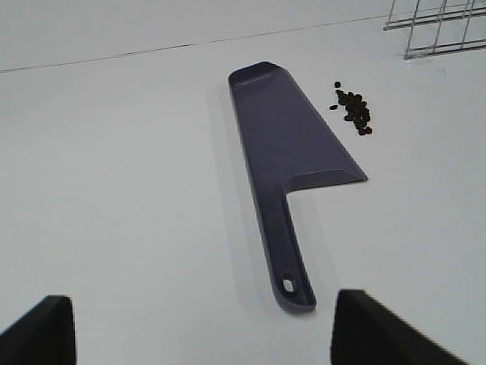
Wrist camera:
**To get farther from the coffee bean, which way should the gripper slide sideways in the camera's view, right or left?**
left

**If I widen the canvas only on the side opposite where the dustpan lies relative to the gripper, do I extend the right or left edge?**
left

